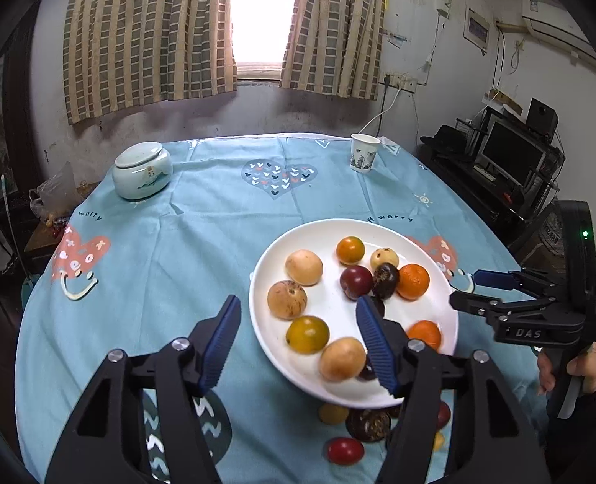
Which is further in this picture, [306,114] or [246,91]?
[306,114]

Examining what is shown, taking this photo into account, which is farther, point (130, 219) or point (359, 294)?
point (130, 219)

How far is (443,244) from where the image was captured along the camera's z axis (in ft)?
1.232

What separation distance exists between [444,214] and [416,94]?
105.7 centimetres

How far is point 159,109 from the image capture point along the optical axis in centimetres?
83.3

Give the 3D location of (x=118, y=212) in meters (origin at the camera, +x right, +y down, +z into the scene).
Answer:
(-0.347, -0.056, 0.356)

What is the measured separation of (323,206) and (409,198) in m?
0.208

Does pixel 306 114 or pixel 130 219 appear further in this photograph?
pixel 306 114

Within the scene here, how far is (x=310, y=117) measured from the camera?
3.465 ft

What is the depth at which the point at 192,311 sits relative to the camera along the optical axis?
24.9cm

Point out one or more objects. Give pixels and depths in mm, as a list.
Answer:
- lidded ceramic jar (143, 171): 356 mm
- tan round fruit (342, 358): 184 mm
- paper cup (364, 152): 510 mm
- white plate (256, 298): 241 mm

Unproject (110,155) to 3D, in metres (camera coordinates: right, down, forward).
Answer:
(-0.971, -0.441, 0.869)

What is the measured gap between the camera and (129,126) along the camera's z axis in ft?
2.704

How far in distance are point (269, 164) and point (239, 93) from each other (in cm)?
66.0

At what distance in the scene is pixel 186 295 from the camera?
0.861ft

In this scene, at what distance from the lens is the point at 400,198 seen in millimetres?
467

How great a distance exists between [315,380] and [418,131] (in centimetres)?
146.2

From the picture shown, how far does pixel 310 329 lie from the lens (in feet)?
0.691
